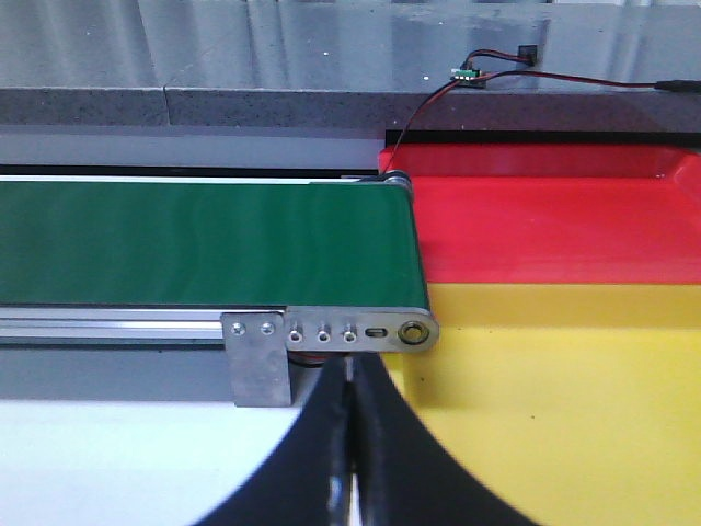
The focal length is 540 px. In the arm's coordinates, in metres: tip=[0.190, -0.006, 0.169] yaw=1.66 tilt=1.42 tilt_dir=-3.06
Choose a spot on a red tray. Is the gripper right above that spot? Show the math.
Red tray: at (509, 213)
Where the gripper would land: below the picture
Offset right in the picture: about 0.147 m
Offset up in the picture: about 0.378 m
Picture right, in the arm's axes = (cos(yaw), sin(yaw)) = (cos(1.66), sin(1.66)) = (-0.089, 0.996)
Picture up, in the arm's axes = (-sin(yaw), cos(yaw)) = (-0.996, -0.089)
Move = offset right * picture right + offset up * picture up = 0.147 * (-0.089, 0.996) + 0.378 * (-0.996, -0.089) = (-0.390, 0.113) m
New position = tip + move = (0.190, -0.006) + (-0.390, 0.113) = (-0.200, 0.107) m
Length of the move = sqrt((-0.390)^2 + 0.113^2) = 0.406 m
Lined up (within 0.02 m)? 0.406 >= 0.02, so no
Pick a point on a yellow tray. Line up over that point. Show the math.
Yellow tray: at (559, 389)
Where the gripper would land: below the picture
Offset right in the picture: about 0.119 m
Offset up in the picture: about 0.156 m
Picture right, in the arm's axes = (cos(yaw), sin(yaw)) = (cos(1.66), sin(1.66)) = (-0.089, 0.996)
Picture up, in the arm's axes = (-sin(yaw), cos(yaw)) = (-0.996, -0.089)
Move = offset right * picture right + offset up * picture up = 0.119 * (-0.089, 0.996) + 0.156 * (-0.996, -0.089) = (-0.166, 0.105) m
New position = tip + move = (0.190, -0.006) + (-0.166, 0.105) = (0.024, 0.099) m
Length of the move = sqrt((-0.166)^2 + 0.105^2) = 0.196 m
Lined up already (within 0.02 m)? 0.196 >= 0.02, so no
